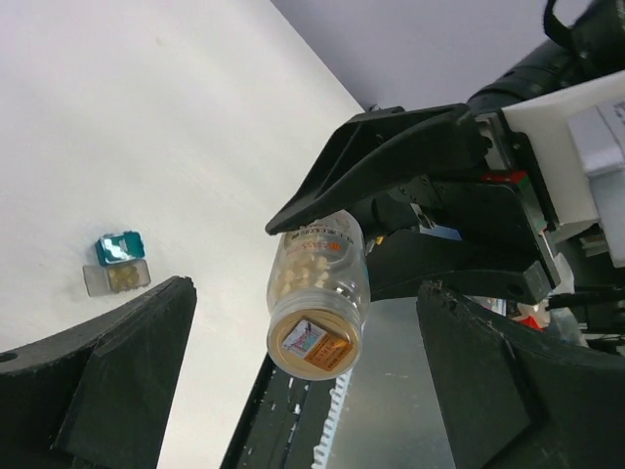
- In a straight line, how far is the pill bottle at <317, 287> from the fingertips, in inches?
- about 0.5 inches
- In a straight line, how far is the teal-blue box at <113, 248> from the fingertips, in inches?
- about 11.4 inches
